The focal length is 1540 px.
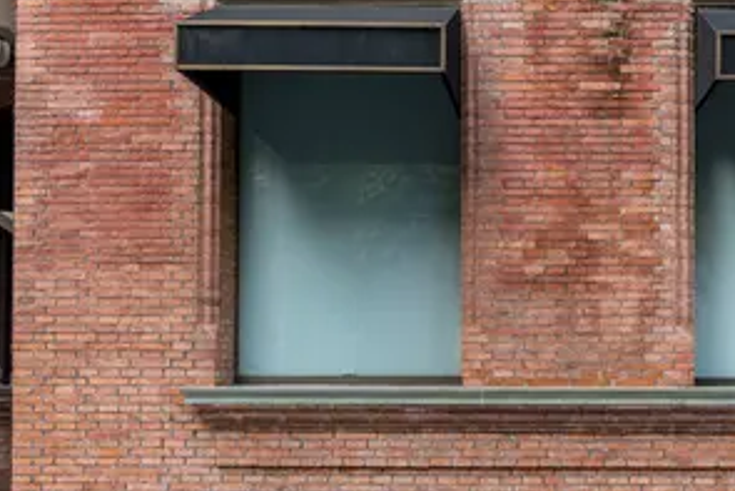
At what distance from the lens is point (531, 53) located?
10907 millimetres

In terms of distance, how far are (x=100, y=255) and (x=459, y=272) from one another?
2.57 metres

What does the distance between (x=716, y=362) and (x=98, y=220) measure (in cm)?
458

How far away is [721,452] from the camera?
35.0 ft

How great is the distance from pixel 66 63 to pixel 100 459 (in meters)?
2.83

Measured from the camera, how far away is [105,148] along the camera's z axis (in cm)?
1117

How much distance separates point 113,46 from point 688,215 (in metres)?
4.31

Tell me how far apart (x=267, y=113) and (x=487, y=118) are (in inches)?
67.6

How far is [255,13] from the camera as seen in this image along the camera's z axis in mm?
10627

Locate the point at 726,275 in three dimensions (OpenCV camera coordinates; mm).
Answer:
(2648, 227, 11219)

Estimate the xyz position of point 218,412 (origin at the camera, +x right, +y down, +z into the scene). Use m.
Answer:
(-1.04, 1.16, 10.98)

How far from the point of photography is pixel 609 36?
10.8 m

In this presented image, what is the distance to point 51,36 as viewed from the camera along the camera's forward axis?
11.2 meters

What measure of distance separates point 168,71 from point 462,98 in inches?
83.7

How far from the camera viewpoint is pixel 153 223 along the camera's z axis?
11110 mm

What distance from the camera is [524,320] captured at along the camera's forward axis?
427 inches

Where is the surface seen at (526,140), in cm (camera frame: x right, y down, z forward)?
(113, -74, 1086)

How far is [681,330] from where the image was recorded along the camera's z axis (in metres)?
10.8
